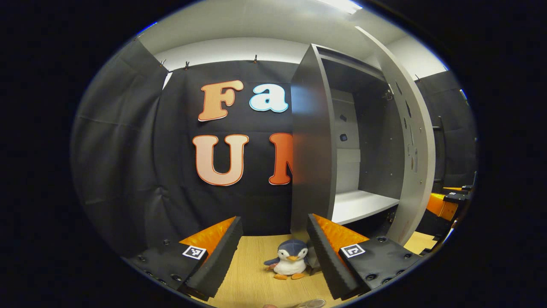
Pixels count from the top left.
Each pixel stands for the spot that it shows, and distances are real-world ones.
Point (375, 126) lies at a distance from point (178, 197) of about one thousand one hundred forty-six millimetres.
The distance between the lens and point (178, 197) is six hundred twenty-four millimetres.
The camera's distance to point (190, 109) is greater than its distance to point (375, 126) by one hundred eighty-eight millimetres.
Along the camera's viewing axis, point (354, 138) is six hundred twenty-three millimetres out.
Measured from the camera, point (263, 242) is six hundred one millimetres away.
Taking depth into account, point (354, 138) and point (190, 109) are nine hundred seventy-seven millimetres apart.
